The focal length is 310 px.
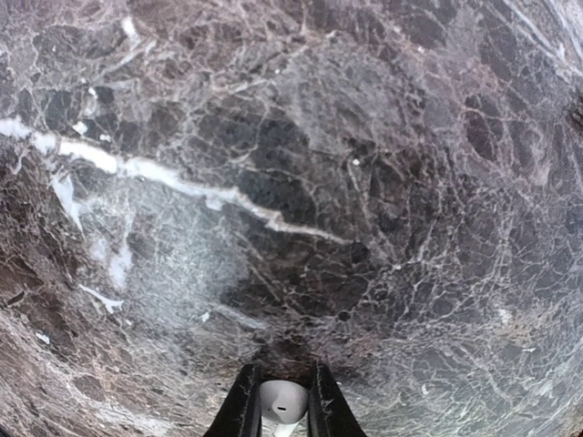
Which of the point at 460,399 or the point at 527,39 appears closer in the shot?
the point at 527,39

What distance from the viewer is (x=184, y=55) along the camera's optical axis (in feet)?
0.24

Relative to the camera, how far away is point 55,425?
0.370 feet

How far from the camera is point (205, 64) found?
0.245 ft

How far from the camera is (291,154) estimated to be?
8.0cm

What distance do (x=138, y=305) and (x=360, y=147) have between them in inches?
3.26

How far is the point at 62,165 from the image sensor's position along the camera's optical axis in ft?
0.27

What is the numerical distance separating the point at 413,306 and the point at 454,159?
4.6 cm

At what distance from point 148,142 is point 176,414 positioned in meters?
0.10

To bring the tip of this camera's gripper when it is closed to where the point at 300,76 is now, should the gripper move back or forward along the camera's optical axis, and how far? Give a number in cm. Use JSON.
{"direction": "back", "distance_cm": 1.8}

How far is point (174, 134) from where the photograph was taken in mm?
79

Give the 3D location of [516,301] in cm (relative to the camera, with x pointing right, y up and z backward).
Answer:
(8.5, -3.0, -8.9)

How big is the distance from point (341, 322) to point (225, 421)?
45 mm

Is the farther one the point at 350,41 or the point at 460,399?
the point at 460,399

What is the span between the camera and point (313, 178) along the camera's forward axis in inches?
3.20

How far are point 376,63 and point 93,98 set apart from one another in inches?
3.22

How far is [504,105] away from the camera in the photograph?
0.244 ft

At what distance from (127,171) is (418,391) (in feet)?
0.41

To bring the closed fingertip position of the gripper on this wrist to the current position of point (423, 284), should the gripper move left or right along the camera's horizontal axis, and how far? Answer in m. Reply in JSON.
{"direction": "right", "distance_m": 0.042}

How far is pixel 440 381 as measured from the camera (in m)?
0.10

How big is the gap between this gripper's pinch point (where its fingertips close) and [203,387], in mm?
30

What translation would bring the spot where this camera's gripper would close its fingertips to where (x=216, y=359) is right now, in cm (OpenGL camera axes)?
(-2.2, 0.6, -0.2)

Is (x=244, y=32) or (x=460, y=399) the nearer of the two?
(x=244, y=32)

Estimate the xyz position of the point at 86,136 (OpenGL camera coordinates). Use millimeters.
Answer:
(-59, 25, -79)

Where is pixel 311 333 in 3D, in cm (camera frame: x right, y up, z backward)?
(0.9, -3.5, -9.2)
